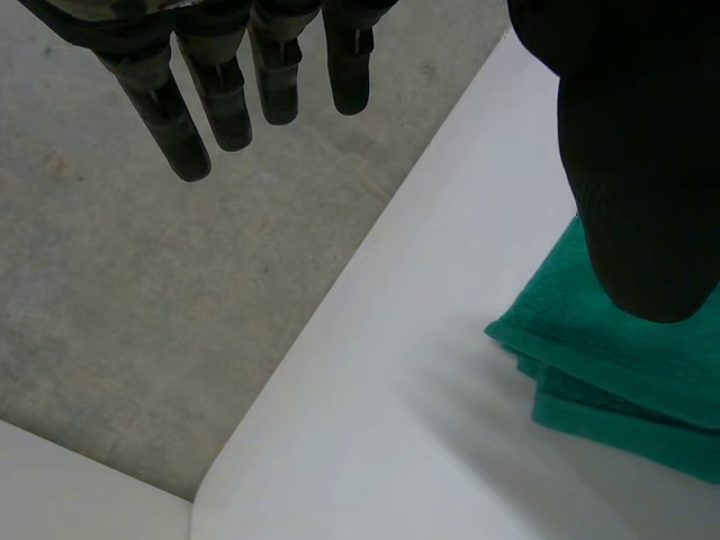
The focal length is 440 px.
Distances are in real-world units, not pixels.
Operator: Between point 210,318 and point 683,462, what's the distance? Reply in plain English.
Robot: Somewhere around 59.6 centimetres.
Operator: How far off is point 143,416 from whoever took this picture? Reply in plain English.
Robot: I'd say 64.3 centimetres.
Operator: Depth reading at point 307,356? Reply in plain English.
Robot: It's roughly 60.7 centimetres from the lens.
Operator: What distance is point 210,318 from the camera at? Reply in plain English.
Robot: 65.8 centimetres, roughly.
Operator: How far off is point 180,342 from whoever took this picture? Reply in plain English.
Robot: Depth: 64.8 centimetres.
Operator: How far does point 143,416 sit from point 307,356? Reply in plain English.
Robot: Close to 26.6 centimetres.
